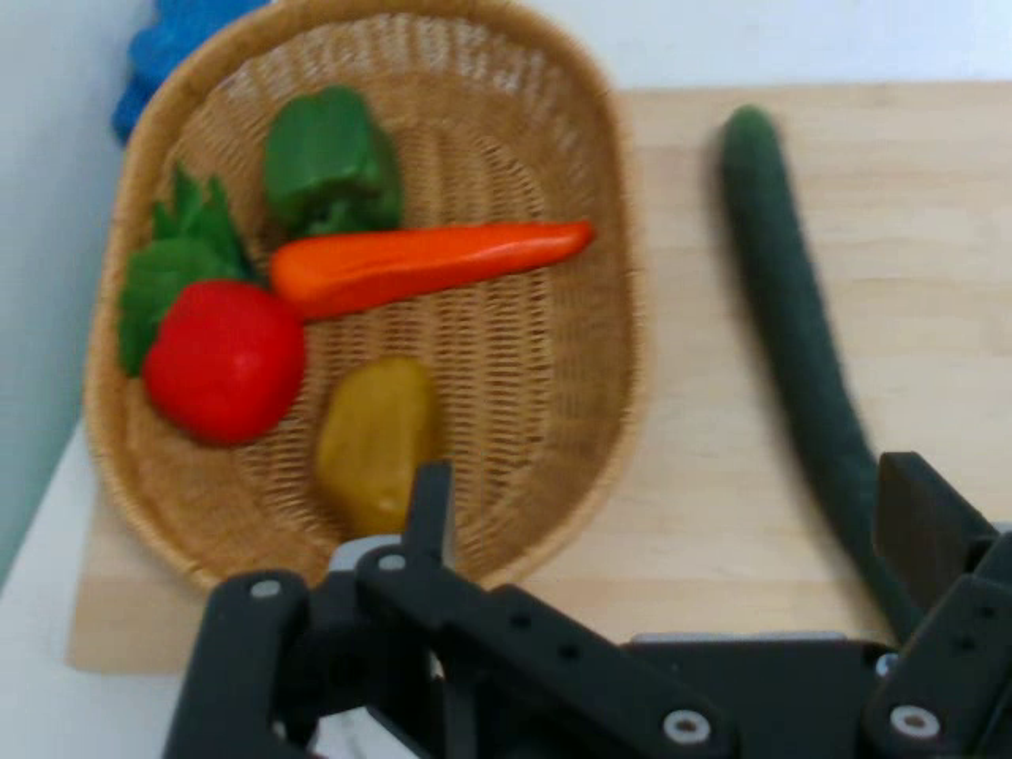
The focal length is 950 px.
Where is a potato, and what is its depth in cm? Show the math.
Position in the image: (372, 440)
Endpoints: (317, 447), (446, 447)
Size in pixels = 446 − 317 = 129 px
True size ≈ 6.4 cm
Distance from the camera = focal length × true size / size in pixels = 950 × 6.4 / 129 = 47.1 cm
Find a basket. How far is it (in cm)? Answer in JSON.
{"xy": [522, 97], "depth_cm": 56.6}
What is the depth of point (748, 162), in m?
0.53
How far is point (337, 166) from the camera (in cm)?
50.0
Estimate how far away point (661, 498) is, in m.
0.48
